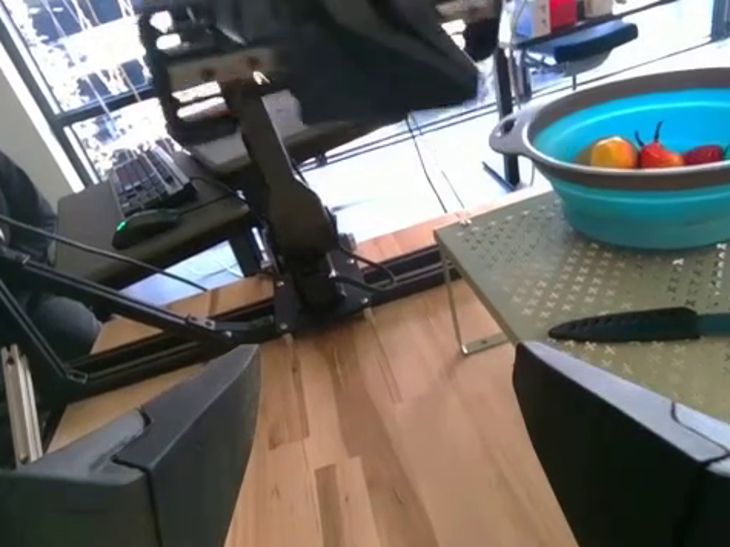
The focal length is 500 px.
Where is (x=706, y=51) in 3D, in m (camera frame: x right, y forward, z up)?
(2.226, 3.288, 1.452)

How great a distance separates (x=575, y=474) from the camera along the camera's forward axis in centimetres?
8.4

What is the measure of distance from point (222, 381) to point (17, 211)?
1.412 meters

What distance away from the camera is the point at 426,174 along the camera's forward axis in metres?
3.082

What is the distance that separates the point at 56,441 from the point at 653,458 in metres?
0.676

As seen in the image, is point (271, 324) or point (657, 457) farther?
point (271, 324)

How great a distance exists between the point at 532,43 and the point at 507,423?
6.561ft

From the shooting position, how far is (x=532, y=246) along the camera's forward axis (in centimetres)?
40.4

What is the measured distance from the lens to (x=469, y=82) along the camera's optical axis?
178 mm

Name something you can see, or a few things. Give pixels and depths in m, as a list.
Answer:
- black-handled knife (686, 323): 0.292 m

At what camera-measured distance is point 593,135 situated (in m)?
0.439

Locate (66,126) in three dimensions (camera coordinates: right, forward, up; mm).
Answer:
(-1943, 3150, 956)

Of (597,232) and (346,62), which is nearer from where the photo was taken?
(346,62)

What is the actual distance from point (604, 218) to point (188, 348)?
52.0 cm

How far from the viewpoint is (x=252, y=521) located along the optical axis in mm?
428

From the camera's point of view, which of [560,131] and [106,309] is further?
[106,309]

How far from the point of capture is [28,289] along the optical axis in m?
0.558

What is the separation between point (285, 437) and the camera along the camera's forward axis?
50.1 cm
